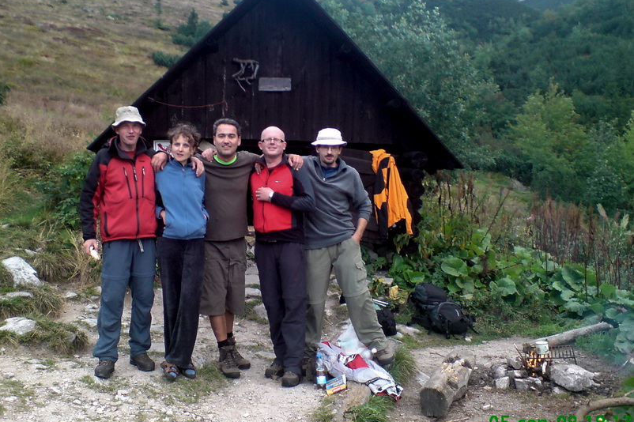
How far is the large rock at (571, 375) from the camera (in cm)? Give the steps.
Endpoints: (549, 366), (592, 387)
True span ≈ 40.1 cm
Span in the image = √((592 - 549)² + (387 - 366)²) = 48 px
Focal length ≈ 550 px
Distance = focal length × true span / span in the image = 550 × 40.1 / 48 = 459.5 cm
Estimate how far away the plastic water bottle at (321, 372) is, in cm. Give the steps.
Endpoints: (321, 352), (321, 388)
True span ≈ 30.1 cm
Span in the image = 388 - 352 = 36 px
Distance = focal length × true span / span in the image = 550 × 30.1 / 36 = 459.9 cm
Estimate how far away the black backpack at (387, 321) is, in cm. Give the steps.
Endpoints: (383, 307), (391, 336)
True span ≈ 33.4 cm
Span in the image = √((391 - 383)² + (336 - 307)²) = 30 px
Distance = focal length × true span / span in the image = 550 × 33.4 / 30 = 612.3 cm
